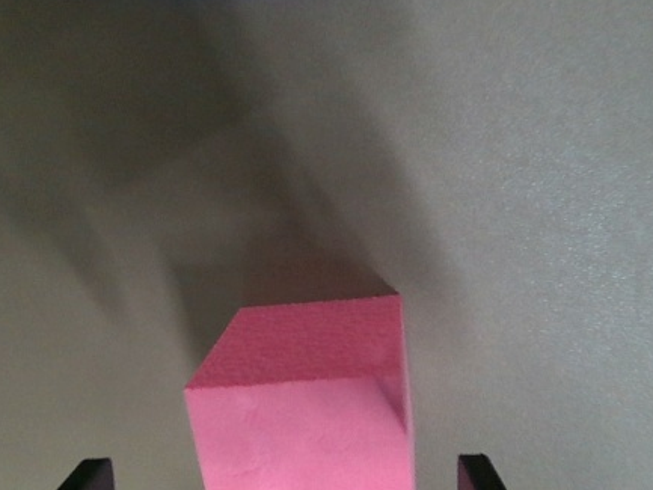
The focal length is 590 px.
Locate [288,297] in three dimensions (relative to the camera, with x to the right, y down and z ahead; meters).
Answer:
(-0.014, 0.019, 0.211)

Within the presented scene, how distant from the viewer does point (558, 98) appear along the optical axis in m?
0.183

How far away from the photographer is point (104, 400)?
233 mm

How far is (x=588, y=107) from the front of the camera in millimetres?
182

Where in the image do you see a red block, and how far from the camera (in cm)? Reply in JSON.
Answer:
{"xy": [309, 448], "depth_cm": 15.8}

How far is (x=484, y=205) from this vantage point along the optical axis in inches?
7.66

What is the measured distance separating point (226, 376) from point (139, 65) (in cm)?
10.7

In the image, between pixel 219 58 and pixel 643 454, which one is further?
pixel 643 454

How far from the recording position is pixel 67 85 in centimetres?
19.9

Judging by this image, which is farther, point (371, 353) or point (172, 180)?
point (172, 180)

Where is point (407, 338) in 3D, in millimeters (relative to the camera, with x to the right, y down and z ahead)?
(29, 34, 211)

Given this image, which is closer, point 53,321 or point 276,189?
point 276,189

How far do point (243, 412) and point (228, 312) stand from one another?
63 mm

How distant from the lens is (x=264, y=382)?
15.6 centimetres

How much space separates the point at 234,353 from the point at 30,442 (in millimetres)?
128

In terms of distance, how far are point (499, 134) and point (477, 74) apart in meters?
0.020

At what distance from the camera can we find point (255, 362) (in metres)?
0.168

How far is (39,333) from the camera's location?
22.8 centimetres
